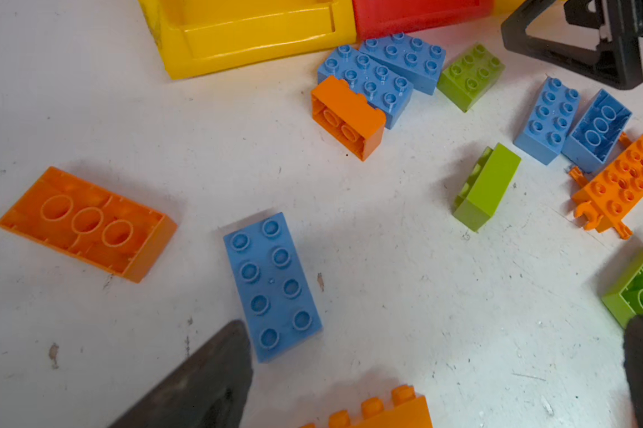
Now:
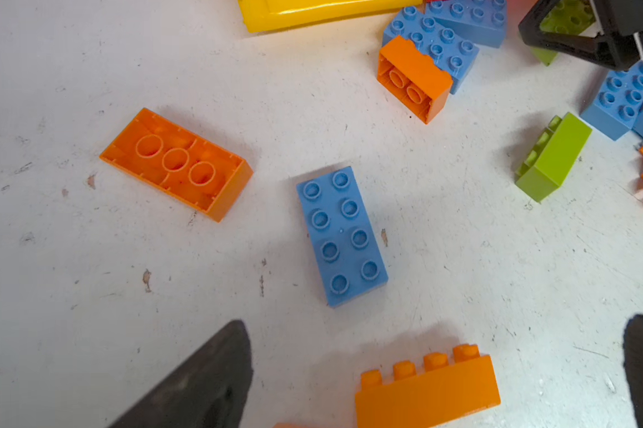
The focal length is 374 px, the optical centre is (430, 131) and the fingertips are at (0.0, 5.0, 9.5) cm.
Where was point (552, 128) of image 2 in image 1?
[484, 159]
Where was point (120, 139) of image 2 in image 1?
[22, 202]
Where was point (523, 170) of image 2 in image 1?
[458, 202]
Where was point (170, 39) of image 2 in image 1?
[85, 88]
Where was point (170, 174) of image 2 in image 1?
[81, 237]
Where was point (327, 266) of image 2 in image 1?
[256, 320]
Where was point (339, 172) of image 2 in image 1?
[269, 219]
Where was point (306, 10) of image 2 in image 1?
[235, 54]
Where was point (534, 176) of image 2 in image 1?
[468, 207]
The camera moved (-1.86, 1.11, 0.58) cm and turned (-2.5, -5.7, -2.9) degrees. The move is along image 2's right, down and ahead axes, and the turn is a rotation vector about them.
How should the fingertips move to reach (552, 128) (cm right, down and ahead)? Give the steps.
Match in image 1: (484, 159)
Lens distortion: small
Corrected for the turn = (484, 159) rotated by (2.5, 5.7, 2.9) degrees = (521, 147)
Shift in x = 521 - 552 = -31 px
Pixels from centre = 521 - 430 = 91 px
Depth = (focal length * move right - pixels from centre * move ahead) / shift = (374 * (-1.86) - 91 * 0.58) / (-31) = (-695.64 - 52.78) / (-31) = -748.42 / (-31) = 24.1 cm
Right of the camera = (x - centre x) * depth / focal length = (552 - 430) * 24.1 / 374 = 7.9 cm
Down from the camera = (y - centre y) * depth / focal length = (128 - 131) * 24.1 / 374 = -0.2 cm
Offset = (right, down, depth) - fingertips = (7.9, -0.2, 24.1) - (0.0, 5.0, 9.5) = (7.9, -5.2, 14.6) cm
Is that point where the fingertips would close? no
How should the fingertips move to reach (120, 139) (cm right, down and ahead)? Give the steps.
Match in image 1: (22, 202)
Lens distortion: small
Corrected for the turn = (22, 202) rotated by (2.5, 5.7, 2.9) degrees = (95, 162)
Shift in x = 95 - 120 = -25 px
Pixels from centre = 95 - 430 = -335 px
Depth = (focal length * move right - pixels from centre * move ahead) / shift = (374 * (-1.86) - (-335) * 0.58) / (-25) = (-695.64 - (-194.3)) / (-25) = -501.34 / (-25) = 20.1 cm
Right of the camera = (x - centre x) * depth / focal length = (120 - 430) * 20.1 / 374 = -16.7 cm
Down from the camera = (y - centre y) * depth / focal length = (139 - 131) * 20.1 / 374 = 0.4 cm
Offset = (right, down, depth) - fingertips = (-16.7, 0.4, 20.1) - (0.0, 5.0, 9.5) = (-16.7, -4.6, 10.6) cm
Is that point where the fingertips would close? no
